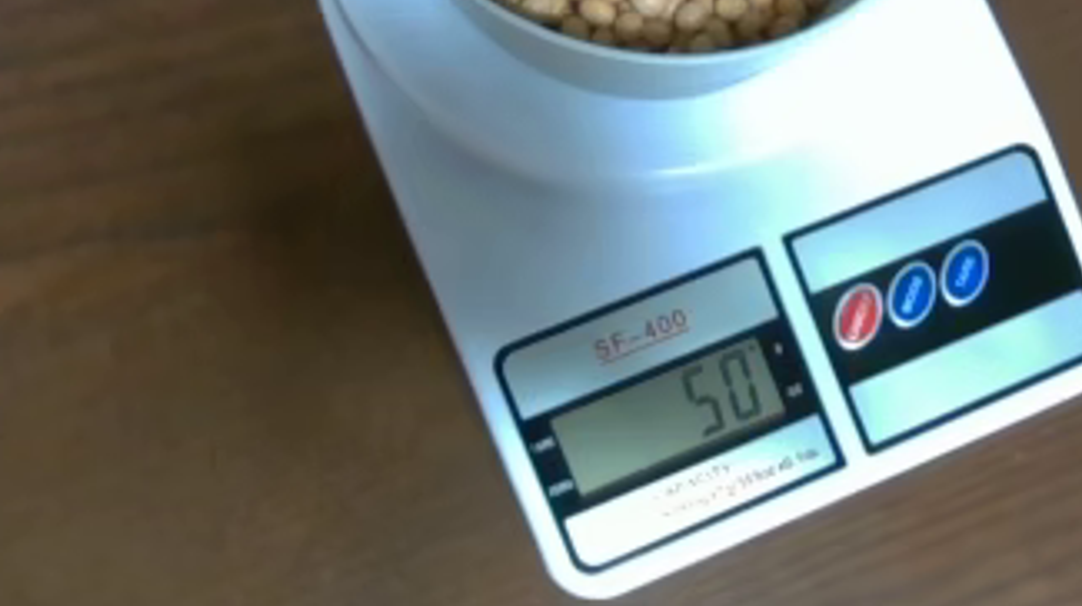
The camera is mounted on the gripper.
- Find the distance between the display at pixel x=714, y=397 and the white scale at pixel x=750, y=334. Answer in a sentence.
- I get 1.7 centimetres.
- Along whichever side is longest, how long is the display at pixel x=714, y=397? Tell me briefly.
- About 5.1 centimetres, I think.
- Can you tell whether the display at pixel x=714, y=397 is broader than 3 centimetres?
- No.
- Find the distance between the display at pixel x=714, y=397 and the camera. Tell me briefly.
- 25.1 centimetres from the camera.
